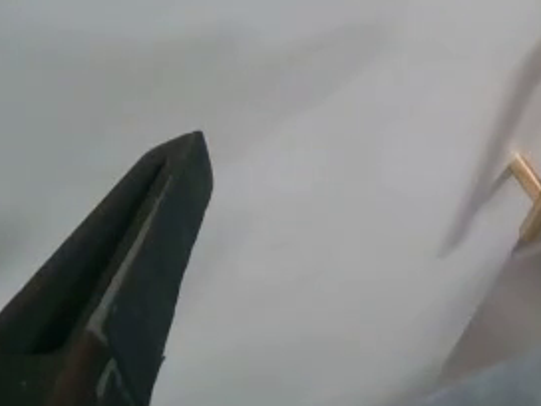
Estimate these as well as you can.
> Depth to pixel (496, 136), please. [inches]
approximately 13.1 in
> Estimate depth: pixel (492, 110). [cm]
approximately 31.2 cm
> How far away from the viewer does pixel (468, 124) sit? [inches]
approximately 12.4 in
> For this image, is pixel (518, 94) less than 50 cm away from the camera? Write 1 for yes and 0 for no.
1
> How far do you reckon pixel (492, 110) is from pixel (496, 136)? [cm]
approximately 2.5 cm
